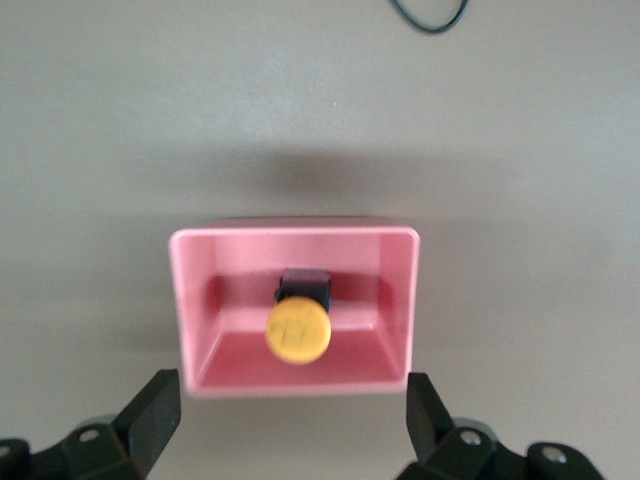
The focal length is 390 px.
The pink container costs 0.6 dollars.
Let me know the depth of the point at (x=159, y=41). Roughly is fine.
10in
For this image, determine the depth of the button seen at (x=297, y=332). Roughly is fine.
9in
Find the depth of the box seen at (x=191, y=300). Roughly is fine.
9in
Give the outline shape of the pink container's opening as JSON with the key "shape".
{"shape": "rectangle with rounded corners"}
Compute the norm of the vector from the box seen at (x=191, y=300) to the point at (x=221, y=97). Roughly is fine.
6in
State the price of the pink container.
The pink container costs 0.6 dollars.
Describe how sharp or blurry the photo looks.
The photo looks slightly soft, but the main objects are still clear.
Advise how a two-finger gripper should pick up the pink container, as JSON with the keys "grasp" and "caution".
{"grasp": "pinch one of the side walls at the rim", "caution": "keep it level so that the contents don't tip out"}
